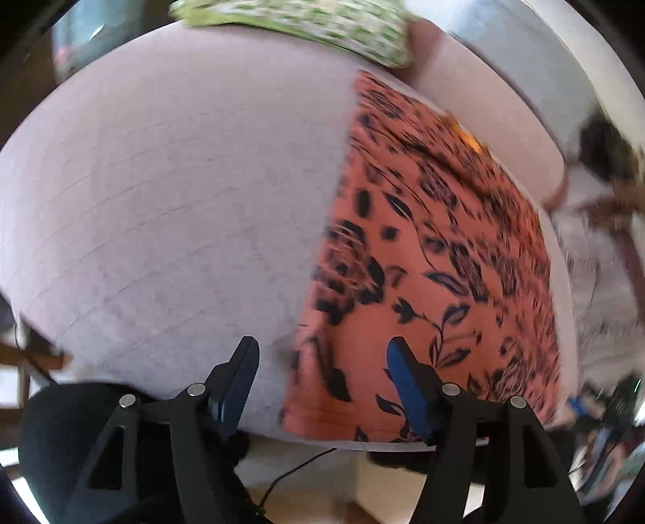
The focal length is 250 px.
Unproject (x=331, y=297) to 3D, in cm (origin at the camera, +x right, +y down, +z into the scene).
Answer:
(0.6, 1.2, 13.6)

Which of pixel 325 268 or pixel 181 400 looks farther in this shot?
pixel 325 268

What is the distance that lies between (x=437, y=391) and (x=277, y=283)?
9.7 centimetres

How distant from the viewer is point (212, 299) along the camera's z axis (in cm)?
11.7

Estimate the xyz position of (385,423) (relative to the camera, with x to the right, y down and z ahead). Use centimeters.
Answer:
(3.7, 8.4, 12.0)

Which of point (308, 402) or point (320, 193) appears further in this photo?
point (320, 193)

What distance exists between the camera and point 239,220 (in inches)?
5.51

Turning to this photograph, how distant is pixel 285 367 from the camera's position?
120 mm

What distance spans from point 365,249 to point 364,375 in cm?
7.8

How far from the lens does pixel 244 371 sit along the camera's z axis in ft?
0.287

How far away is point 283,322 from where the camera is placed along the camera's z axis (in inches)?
5.05

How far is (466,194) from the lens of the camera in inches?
10.07

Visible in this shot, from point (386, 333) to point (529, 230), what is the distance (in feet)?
1.409

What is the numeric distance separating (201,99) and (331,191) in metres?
0.162

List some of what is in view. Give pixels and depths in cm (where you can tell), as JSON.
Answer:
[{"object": "pale quilted bed cover", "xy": [181, 210], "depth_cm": 12.7}, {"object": "green-and-white patterned pillow", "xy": [305, 24]}]

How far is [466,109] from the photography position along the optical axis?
0.452 m

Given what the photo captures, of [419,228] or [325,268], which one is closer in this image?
[325,268]

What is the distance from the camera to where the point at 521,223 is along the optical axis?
327 mm
